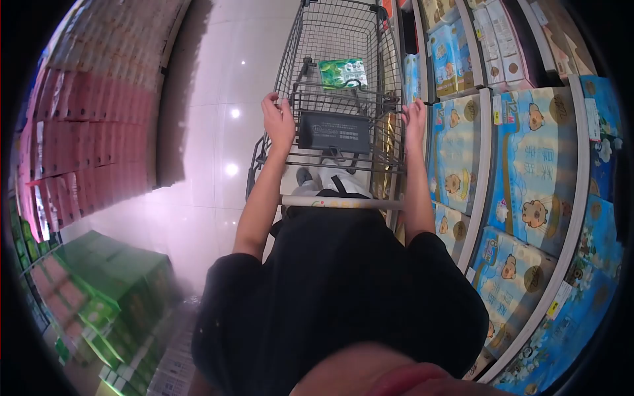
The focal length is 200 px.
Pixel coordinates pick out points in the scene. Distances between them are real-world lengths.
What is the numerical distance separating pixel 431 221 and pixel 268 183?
15.25 inches

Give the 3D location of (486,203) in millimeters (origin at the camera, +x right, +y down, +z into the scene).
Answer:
(508, 22, 461)

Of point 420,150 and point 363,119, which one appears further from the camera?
point 363,119

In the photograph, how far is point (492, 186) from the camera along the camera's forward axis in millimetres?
453

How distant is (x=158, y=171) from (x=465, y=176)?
191.9 centimetres

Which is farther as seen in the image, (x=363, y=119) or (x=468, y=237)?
(x=363, y=119)

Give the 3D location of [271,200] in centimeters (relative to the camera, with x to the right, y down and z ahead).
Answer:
(-10.7, 1.0, 44.8)

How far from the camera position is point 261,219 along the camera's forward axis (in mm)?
425

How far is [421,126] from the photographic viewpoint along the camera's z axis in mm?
457

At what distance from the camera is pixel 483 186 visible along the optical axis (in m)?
0.459

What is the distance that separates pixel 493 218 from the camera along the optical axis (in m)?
0.458

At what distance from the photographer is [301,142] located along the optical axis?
68.5 cm

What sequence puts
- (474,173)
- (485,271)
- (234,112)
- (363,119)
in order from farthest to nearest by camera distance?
(234,112)
(363,119)
(474,173)
(485,271)

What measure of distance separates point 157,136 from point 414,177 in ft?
5.755

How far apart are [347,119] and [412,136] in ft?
1.016

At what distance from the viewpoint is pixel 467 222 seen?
1.881 ft

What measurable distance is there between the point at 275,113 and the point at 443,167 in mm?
660

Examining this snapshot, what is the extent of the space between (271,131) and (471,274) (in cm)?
73.5

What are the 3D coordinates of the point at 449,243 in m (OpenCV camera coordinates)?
(0.509, 0.188, 0.665)

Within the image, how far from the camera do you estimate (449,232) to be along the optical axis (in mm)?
671

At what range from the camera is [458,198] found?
24.12 inches

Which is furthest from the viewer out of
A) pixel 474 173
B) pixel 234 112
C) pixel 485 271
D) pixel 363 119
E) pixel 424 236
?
pixel 234 112

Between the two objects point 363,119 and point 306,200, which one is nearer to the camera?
point 306,200
